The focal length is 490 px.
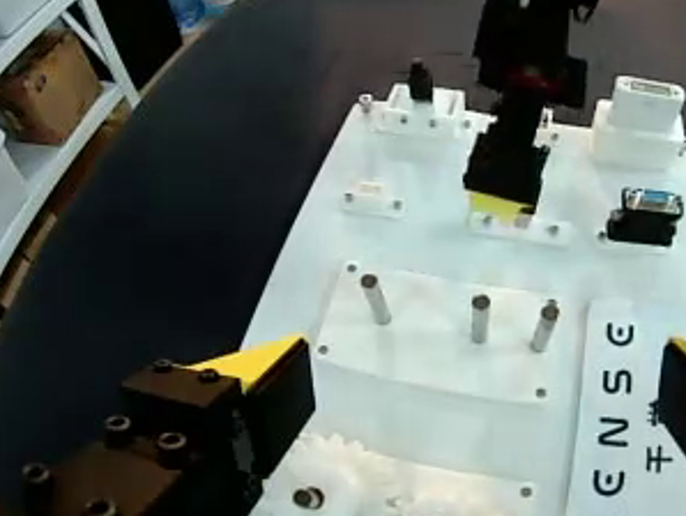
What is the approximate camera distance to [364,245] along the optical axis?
29.0cm

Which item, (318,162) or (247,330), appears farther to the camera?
(318,162)

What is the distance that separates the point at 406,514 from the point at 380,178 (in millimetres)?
206

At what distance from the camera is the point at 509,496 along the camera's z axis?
194 millimetres

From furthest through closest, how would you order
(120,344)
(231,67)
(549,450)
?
(231,67) → (120,344) → (549,450)

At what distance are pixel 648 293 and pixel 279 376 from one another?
222 millimetres

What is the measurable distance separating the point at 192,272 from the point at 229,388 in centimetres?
23.7

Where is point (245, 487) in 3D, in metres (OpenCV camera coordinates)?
(-0.021, 0.043, 0.084)

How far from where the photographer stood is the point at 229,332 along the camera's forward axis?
0.917ft

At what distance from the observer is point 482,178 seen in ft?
0.559

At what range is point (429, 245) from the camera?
0.280 meters

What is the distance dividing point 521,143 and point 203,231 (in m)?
0.232

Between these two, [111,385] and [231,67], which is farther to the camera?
[231,67]

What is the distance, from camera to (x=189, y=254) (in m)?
0.317

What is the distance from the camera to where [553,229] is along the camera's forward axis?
0.266 meters

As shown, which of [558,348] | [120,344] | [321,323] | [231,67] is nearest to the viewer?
[558,348]

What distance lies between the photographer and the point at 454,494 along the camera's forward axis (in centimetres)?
20.1

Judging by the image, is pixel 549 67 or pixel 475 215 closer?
pixel 549 67

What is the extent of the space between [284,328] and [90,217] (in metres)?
0.204

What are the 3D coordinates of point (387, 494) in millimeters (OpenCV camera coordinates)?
(13, 108, 204)

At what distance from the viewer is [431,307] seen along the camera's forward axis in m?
0.255

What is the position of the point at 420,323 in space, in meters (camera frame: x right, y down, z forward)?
(0.039, 0.035, 0.252)

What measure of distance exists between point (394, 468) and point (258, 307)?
119mm
